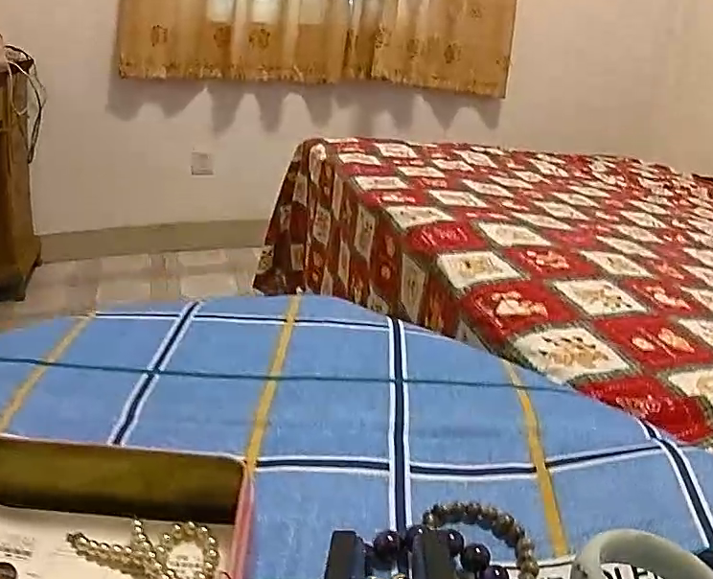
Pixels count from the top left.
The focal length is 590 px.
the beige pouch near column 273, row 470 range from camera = Not visible
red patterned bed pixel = column 712, row 293
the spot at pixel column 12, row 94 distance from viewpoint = 159.0 cm
